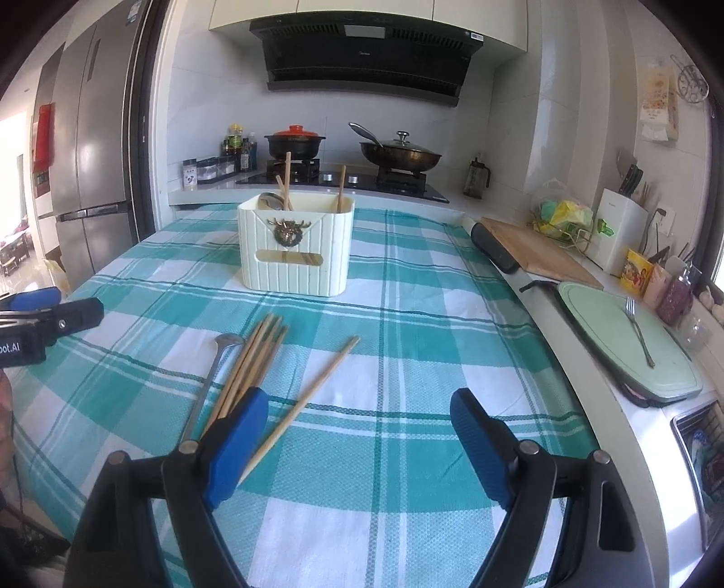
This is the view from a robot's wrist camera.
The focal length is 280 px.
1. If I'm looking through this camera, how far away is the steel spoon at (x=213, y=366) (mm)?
269 mm.
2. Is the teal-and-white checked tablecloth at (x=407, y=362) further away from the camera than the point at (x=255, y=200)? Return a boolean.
False
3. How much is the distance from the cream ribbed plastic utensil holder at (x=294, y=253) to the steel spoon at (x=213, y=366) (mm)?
185 mm.
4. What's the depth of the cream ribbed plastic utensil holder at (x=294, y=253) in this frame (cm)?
36.9 cm.
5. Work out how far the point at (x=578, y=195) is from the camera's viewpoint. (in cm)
66.6 cm.
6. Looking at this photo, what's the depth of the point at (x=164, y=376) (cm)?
24.4 cm.
